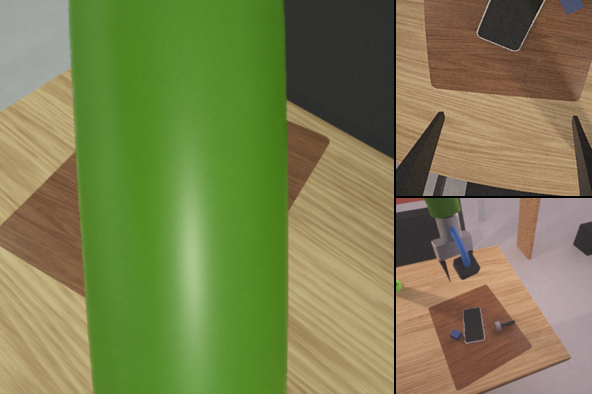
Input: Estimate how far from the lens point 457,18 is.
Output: 0.352m
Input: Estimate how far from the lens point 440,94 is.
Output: 0.452m
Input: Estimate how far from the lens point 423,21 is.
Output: 0.360m
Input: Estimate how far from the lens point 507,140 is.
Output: 0.514m
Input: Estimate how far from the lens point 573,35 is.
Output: 0.345m
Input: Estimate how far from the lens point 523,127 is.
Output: 0.482m
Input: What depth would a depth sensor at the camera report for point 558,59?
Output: 0.376m
